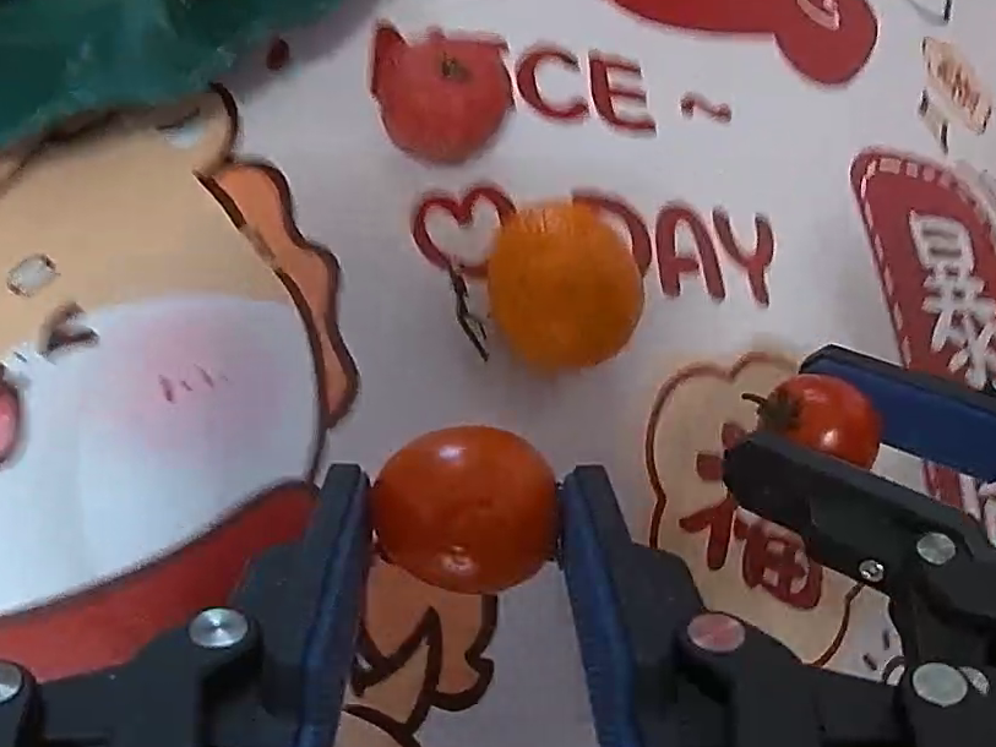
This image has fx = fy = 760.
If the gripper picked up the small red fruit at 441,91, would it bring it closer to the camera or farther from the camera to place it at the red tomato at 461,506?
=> Closer.
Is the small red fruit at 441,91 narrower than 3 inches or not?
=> Yes.
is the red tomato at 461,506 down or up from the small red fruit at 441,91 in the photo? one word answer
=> Down.
